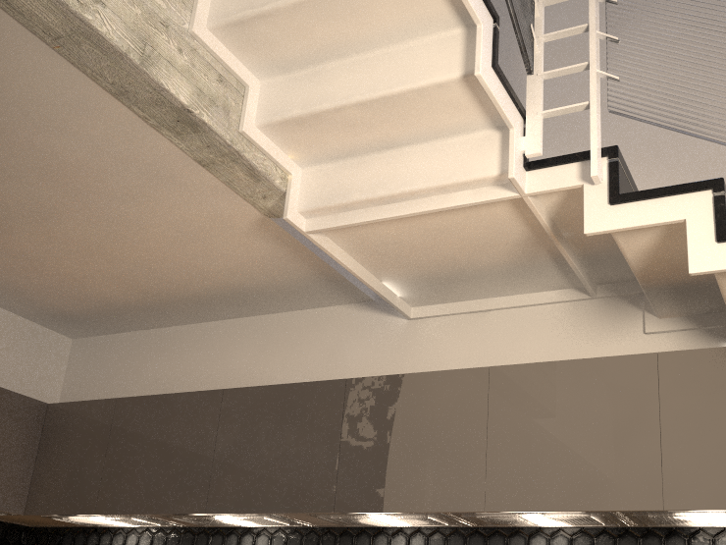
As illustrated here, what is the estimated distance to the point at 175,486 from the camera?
3.62 metres

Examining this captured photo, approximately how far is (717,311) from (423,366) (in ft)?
3.99

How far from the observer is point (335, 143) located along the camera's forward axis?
117 inches

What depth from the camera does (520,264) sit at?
10.9 feet

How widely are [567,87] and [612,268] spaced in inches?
40.5

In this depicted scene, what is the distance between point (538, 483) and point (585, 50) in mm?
2061

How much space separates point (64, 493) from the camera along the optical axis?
3.91 meters

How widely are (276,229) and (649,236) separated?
4.65 ft

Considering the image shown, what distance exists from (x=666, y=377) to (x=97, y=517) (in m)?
2.50

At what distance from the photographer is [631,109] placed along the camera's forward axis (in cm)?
260

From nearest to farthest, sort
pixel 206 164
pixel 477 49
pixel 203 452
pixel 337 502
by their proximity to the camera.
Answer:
pixel 477 49 → pixel 206 164 → pixel 337 502 → pixel 203 452

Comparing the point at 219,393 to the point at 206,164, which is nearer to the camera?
the point at 206,164

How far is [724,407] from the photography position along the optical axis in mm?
2681

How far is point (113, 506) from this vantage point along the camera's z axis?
375 centimetres

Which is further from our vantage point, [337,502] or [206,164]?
[337,502]

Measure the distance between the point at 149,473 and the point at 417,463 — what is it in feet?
4.16

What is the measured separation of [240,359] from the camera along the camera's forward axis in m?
4.20

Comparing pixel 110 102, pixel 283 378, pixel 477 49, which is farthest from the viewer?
pixel 283 378

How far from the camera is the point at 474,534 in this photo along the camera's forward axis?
3266 millimetres

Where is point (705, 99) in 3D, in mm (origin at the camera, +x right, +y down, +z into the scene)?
(990, -499, 2492)

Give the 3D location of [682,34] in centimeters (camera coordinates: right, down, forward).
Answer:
(96, -72, 262)

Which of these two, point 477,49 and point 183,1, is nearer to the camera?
point 477,49

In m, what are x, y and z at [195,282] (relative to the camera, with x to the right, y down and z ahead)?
(-0.75, 0.05, 3.93)
